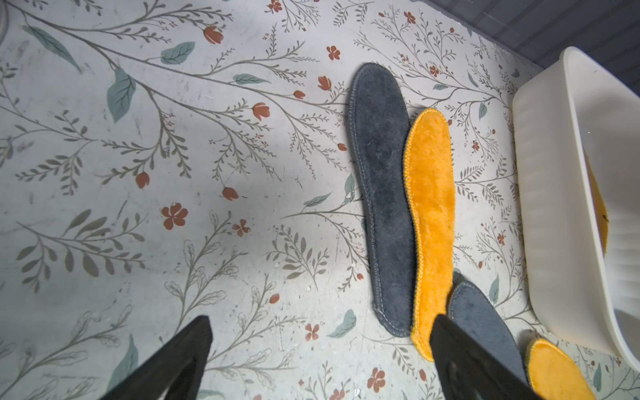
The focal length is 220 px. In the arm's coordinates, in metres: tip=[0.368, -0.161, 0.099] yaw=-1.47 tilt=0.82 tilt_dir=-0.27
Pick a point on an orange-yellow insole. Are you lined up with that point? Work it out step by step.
Orange-yellow insole: at (430, 188)
Spot straight below the gripper: (280, 301)
Gap right in the image ≈ 0.149 m
Gap up in the image ≈ 0.096 m
Image right, in the arm's axes = (cos(yaw), sin(yaw)) = (cos(-1.47), sin(-1.47)) = (0.101, -0.995)
Image up, in the arm's axes = (-sin(yaw), cos(yaw)) = (0.995, 0.101)
Move = gap right × image right + gap up × image up = 0.149 × (0.101, -0.995) + 0.096 × (0.995, 0.101) = (0.111, -0.139) m
New position = tip + move = (0.368, -0.161) + (0.111, -0.139) = (0.479, -0.300) m
Distance to move = √(0.111² + (-0.139)²) = 0.178 m
Lined up (within 0.02 m)? 0.178 ≥ 0.02, so no
